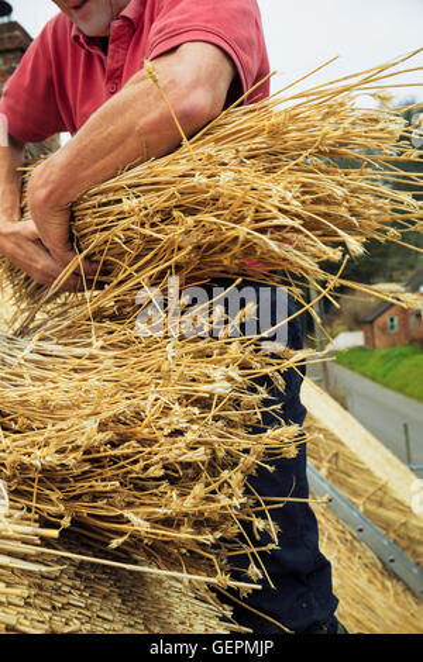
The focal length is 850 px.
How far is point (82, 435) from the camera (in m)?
1.37
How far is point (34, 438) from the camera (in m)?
1.39
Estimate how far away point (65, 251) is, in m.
1.65
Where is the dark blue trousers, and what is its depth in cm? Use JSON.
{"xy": [292, 519], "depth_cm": 186.6}
